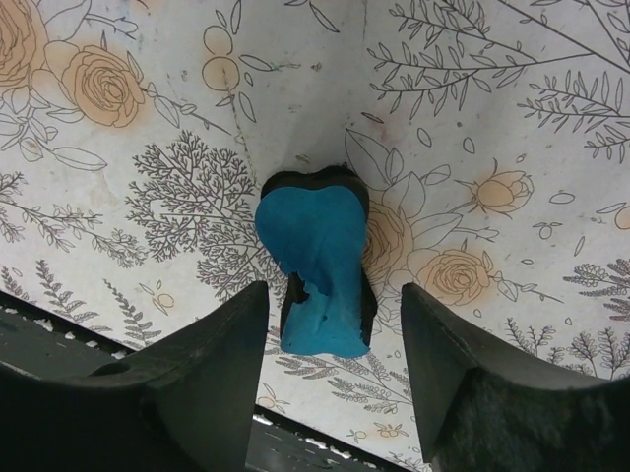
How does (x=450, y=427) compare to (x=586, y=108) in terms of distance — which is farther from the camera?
(x=586, y=108)

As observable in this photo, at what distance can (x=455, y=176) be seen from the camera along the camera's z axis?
14.9 cm

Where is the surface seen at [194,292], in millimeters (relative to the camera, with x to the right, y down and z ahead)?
(-52, 25, 188)

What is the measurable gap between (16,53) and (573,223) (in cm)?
20.4

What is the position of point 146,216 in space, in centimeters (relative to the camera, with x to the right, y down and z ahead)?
(-6.7, -0.8, 17.3)

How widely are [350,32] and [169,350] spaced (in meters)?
0.105

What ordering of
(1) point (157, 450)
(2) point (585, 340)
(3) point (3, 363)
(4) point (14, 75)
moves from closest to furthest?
(1) point (157, 450) → (4) point (14, 75) → (2) point (585, 340) → (3) point (3, 363)

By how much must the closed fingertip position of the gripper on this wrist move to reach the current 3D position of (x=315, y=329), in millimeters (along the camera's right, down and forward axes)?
(-6, 16, 10)

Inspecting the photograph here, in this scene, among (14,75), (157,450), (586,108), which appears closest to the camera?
(157,450)

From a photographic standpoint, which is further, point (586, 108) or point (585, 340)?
point (585, 340)

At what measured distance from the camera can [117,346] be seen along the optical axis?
0.211 meters

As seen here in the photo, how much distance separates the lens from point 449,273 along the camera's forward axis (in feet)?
0.549

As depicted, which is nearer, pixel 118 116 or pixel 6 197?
pixel 118 116

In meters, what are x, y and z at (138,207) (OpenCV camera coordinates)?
(-0.069, -0.011, 0.172)

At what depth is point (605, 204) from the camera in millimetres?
146

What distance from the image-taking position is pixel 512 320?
0.570 feet

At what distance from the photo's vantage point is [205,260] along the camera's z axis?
0.179 metres

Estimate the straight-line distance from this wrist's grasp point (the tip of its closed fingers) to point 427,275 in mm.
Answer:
44

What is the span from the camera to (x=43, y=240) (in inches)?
7.29

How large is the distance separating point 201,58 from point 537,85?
0.109 meters

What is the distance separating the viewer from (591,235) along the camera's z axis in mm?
152

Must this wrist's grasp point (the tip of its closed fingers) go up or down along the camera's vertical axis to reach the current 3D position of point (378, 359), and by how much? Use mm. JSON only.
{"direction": "down", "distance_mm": 37}

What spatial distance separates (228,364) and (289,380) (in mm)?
118

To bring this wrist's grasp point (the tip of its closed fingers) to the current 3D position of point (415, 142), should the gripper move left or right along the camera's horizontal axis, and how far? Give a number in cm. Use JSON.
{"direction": "right", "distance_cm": 2.8}

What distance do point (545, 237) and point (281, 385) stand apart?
5.39 inches

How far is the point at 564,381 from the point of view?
64 millimetres

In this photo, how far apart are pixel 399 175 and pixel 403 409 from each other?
12.1 cm
